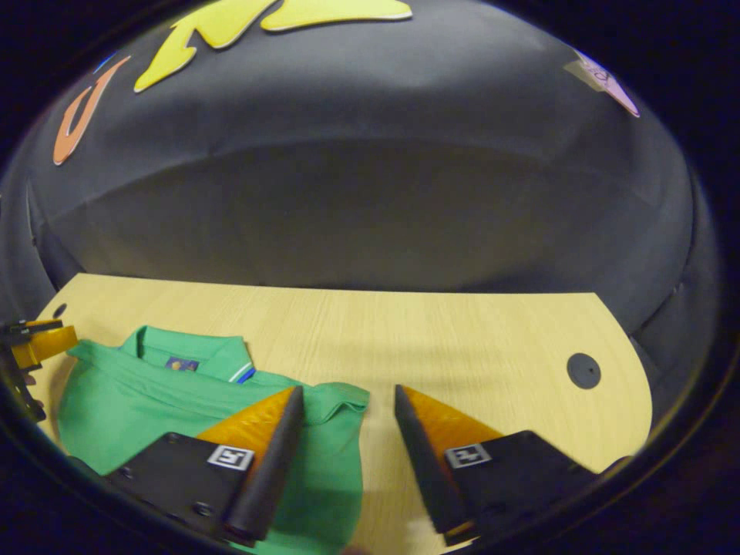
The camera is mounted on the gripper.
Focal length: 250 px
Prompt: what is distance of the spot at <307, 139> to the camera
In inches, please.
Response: It's 7.1 inches away.

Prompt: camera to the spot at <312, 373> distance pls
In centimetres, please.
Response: Around 19.1 centimetres.

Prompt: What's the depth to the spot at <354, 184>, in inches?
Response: It's roughly 8.3 inches from the lens.

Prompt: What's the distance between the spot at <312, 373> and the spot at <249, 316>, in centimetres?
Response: My estimate is 11.1 centimetres.

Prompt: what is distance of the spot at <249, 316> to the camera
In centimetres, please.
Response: I'd estimate 24.7 centimetres.

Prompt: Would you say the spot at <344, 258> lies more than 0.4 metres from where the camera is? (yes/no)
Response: no

